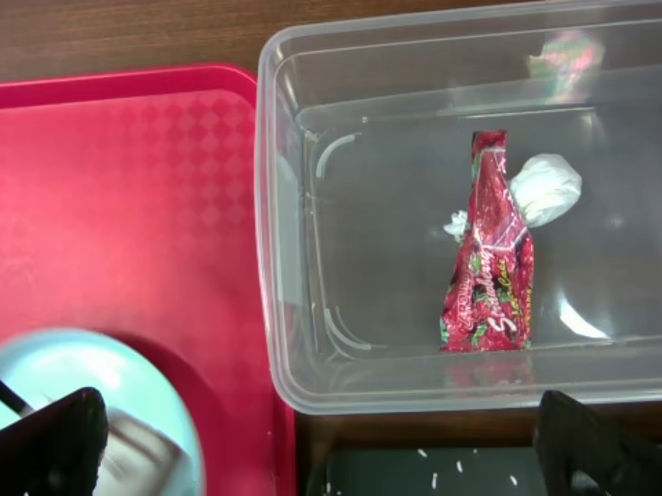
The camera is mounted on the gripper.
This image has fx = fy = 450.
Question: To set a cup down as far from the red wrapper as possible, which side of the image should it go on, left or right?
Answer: left

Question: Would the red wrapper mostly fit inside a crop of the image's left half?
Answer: no

